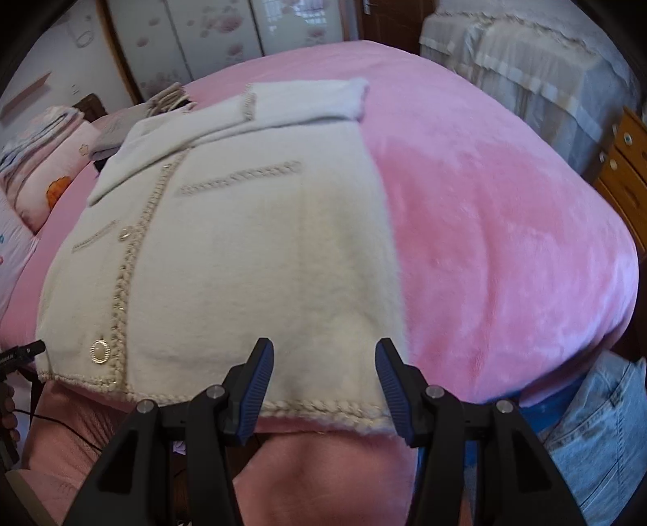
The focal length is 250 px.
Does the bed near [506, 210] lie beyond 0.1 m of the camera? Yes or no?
yes
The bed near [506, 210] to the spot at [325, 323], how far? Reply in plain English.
The spot at [325, 323] lies at a distance from the bed near [506, 210] of about 0.179 m.
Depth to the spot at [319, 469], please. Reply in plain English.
The image puts the spot at [319, 469] at a depth of 0.101 m.
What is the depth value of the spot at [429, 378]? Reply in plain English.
From where the picture was taken, the spot at [429, 378] is about 0.129 m away.
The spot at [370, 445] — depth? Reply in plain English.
The camera is separated from the spot at [370, 445] by 0.108 m.
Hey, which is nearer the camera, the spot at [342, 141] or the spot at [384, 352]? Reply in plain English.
Between the spot at [342, 141] and the spot at [384, 352], the one closer to the camera is the spot at [384, 352].
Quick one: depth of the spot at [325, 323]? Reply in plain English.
Measured from the camera, the spot at [325, 323] is 0.145 m away.
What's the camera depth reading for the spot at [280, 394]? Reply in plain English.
The spot at [280, 394] lies at roughly 0.124 m from the camera.
